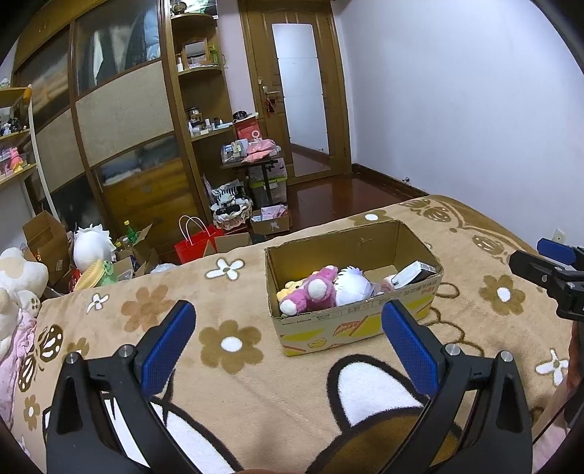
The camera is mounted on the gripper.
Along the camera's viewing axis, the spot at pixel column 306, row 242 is 36.6 centimetres out.
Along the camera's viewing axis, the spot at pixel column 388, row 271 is 41.3 centimetres out.
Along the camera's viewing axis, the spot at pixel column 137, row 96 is 88.6 centimetres out.
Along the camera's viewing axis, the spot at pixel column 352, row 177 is 226.6 centimetres out.
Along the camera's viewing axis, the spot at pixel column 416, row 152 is 143.5 centimetres out.
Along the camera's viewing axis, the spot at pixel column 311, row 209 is 173.2 centimetres out.
